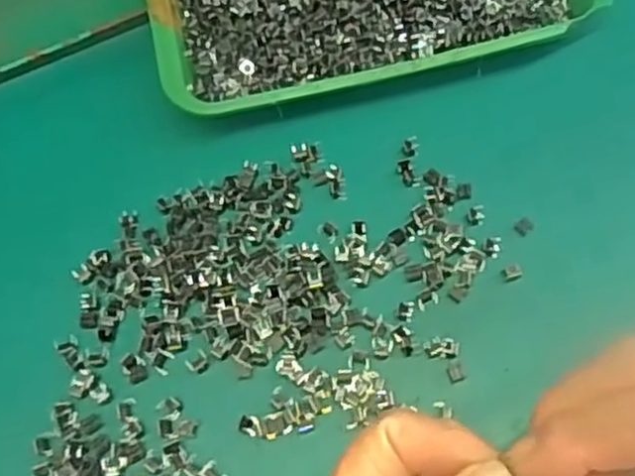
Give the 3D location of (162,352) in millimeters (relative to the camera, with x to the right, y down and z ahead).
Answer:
(-62, 46, 313)

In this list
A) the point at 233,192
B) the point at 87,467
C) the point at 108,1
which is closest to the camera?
the point at 87,467

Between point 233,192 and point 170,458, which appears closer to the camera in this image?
point 170,458

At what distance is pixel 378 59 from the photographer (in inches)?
13.60

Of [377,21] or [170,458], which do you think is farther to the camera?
[377,21]

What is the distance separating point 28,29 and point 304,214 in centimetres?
17.6

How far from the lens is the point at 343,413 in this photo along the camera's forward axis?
0.30 m

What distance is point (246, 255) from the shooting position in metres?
0.33

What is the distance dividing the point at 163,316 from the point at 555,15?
231 mm

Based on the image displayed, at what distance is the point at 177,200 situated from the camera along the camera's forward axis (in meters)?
0.34

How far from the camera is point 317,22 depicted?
1.159 feet

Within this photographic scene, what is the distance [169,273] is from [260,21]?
4.99 inches

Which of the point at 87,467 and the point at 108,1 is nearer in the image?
the point at 87,467

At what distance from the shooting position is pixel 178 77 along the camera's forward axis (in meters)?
0.34

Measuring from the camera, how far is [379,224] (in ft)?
1.08

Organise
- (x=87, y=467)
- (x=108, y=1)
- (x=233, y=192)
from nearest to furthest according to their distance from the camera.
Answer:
(x=87, y=467)
(x=233, y=192)
(x=108, y=1)

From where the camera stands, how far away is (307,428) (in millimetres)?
297

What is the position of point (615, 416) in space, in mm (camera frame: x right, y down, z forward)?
(77, 45, 193)

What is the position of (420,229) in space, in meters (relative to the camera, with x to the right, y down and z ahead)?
(0.045, -0.004, 0.326)

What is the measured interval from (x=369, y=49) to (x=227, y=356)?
15.3 cm

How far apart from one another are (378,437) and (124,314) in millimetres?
136

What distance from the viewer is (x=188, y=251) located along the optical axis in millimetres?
330

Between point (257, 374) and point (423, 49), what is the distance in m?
0.17
